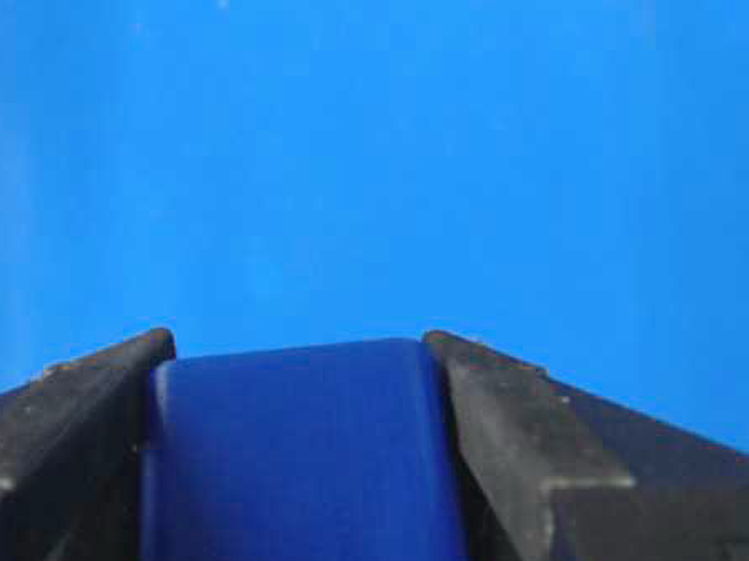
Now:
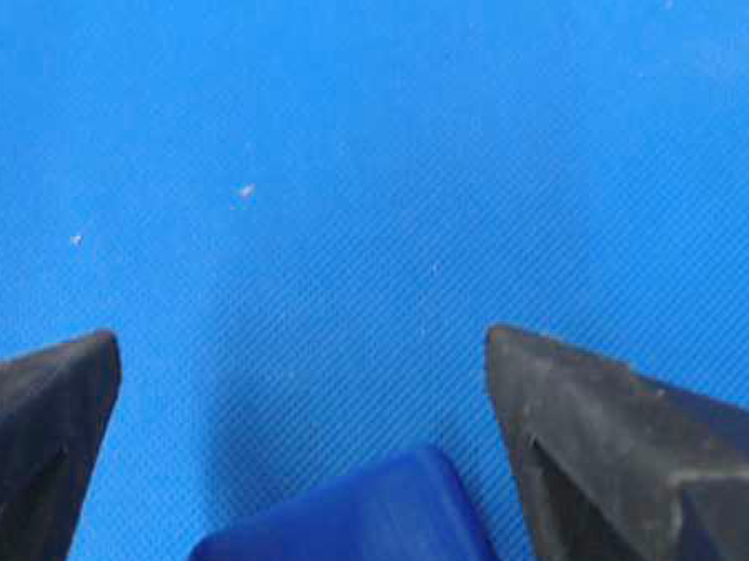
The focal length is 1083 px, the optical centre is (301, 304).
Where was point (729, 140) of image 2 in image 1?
out of view
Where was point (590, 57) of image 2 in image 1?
out of view
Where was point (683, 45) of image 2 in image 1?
out of view
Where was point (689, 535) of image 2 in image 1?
on the gripper
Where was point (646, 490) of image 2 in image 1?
on the gripper
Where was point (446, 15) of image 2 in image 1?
out of view
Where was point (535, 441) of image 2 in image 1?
on the gripper
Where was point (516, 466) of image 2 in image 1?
on the gripper
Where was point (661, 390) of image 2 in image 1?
on the gripper
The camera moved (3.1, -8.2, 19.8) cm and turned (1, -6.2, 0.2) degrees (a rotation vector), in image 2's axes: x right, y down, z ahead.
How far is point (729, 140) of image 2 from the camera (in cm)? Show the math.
Same point in image 1: out of view, so can't triangulate
Depth by eye ≈ 20.8 cm
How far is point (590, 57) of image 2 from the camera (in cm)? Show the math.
Same point in image 1: out of view, so can't triangulate
Depth by eye ≈ 21.4 cm
